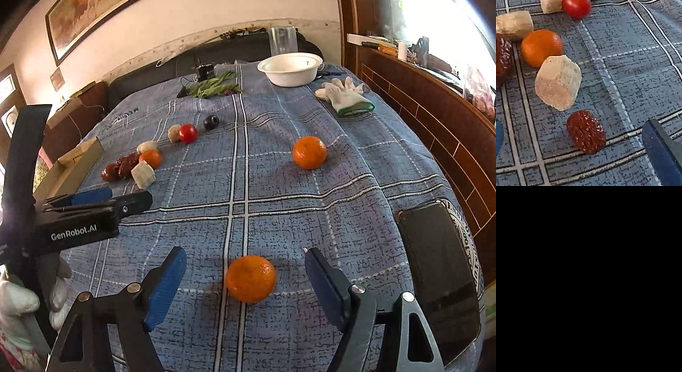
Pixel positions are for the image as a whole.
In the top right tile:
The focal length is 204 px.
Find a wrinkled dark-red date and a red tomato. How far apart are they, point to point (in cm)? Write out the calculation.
Wrinkled dark-red date: pixel (586, 136), depth ≈ 12.2 cm
Red tomato: pixel (576, 2), depth ≈ 18.7 cm
Offset in the image plane ≈ 10.4 cm
Depth offset = 18.7 − 12.2 = 6.5 cm
Distance = √(offset in the image plane² + depth offset²) = √(10.4² + 6.5²) = 12.3 cm
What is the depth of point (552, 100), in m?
0.136
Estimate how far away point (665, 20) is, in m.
0.217
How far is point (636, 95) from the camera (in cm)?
15.5
